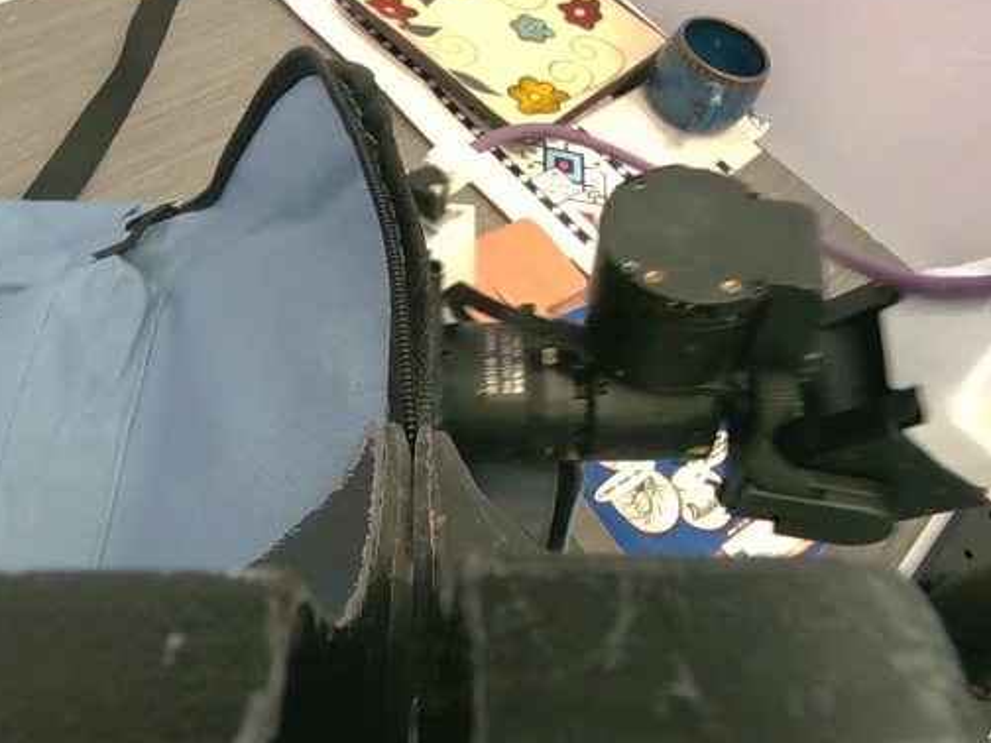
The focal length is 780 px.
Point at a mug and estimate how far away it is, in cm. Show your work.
Location: (712, 71)
Edge pixels: (680, 130), (733, 24)
Size in pixels = √((733 − 680)² + (130 − 24)²) = 119 px
Physical size ≈ 9.4 cm
Distance = focal length × physical size ÷ size in pixels = 780 × 9.4 ÷ 119 = 61.6 cm
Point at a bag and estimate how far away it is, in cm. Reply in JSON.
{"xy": [93, 368], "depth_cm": 38.7}
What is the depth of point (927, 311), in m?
0.249
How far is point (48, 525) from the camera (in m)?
0.345
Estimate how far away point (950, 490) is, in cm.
25.7
